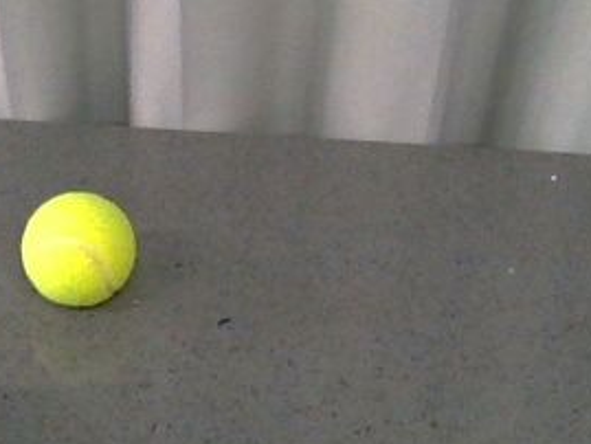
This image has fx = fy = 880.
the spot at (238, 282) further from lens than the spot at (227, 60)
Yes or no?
No.
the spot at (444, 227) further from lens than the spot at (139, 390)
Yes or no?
Yes.
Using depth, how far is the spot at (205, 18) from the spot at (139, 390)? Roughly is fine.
12 inches.
